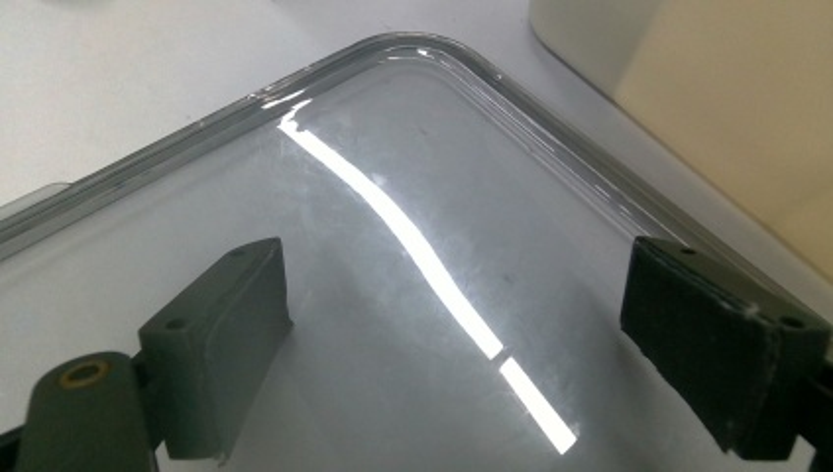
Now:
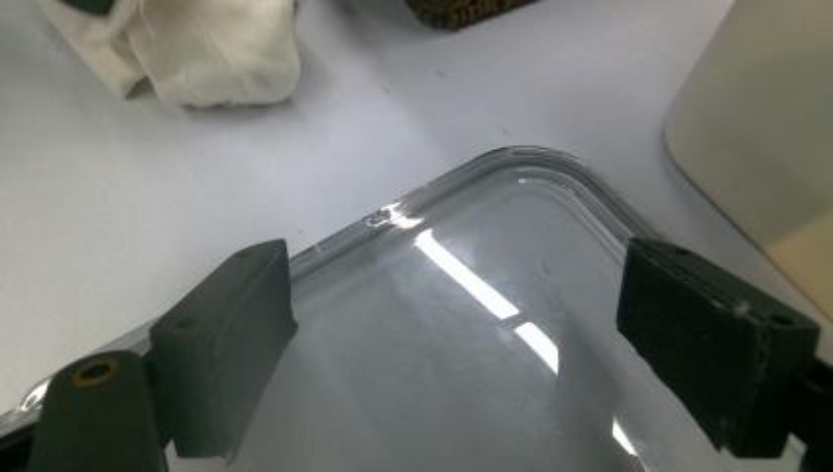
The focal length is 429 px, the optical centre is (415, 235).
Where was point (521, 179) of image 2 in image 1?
[401, 60]
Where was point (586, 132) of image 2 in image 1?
[464, 22]
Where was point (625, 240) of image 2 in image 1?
[503, 106]
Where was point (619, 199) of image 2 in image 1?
[493, 72]
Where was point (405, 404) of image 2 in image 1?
[286, 248]
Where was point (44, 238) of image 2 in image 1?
out of view
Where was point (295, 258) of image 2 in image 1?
[176, 135]
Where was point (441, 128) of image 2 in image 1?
[325, 23]
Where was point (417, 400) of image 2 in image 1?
[298, 244]
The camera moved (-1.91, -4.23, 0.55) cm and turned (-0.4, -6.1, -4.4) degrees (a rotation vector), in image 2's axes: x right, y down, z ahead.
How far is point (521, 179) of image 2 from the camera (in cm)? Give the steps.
In image 1: (401, 60)
Lens distortion: small
Corrected for the turn = (401, 60) rotated by (0.4, 6.1, 4.4) degrees = (460, 57)
Shift in y = 57 − 179 = -122 px
Pixels from centre = 57 − 235 = -178 px
Depth = (focal length × move down − pixels from centre × move ahead) / shift = (429 × (-4.23) − (-178) × 0.55) / (-122) = (-1814.67 − (-97.9)) / (-122) = -1716.77 / (-122) = 14.1 cm
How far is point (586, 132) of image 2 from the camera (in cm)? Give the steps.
In image 1: (464, 22)
Lens distortion: small
Corrected for the turn = (464, 22) rotated by (0.4, 6.1, 4.4) degrees = (528, 20)
Shift in y = 20 − 132 = -112 px
Pixels from centre = 20 − 235 = -215 px
Depth = (focal length × move down − pixels from centre × move ahead) / shift = (429 × (-4.23) − (-215) × 0.55) / (-112) = (-1814.67 − (-118.25)) / (-112) = -1696.42 / (-112) = 15.1 cm
